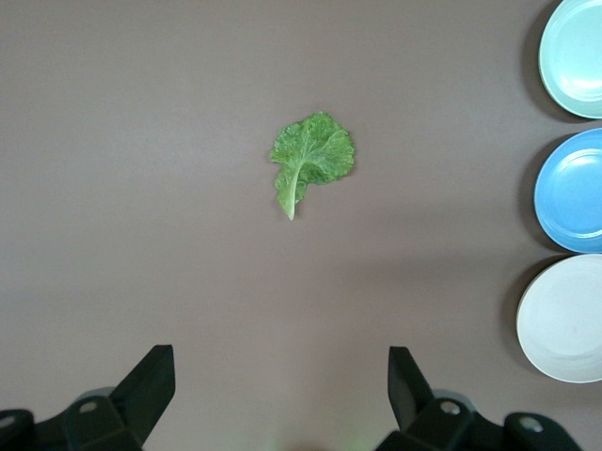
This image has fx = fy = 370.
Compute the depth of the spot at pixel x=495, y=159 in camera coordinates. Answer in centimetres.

About 59 centimetres

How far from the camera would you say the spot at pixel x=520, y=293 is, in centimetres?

About 62 centimetres

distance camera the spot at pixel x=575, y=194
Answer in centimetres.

About 58 centimetres

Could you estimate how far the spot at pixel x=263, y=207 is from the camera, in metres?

About 0.61 metres

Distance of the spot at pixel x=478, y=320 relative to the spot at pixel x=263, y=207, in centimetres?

About 42 centimetres

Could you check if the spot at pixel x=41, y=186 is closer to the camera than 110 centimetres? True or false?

True

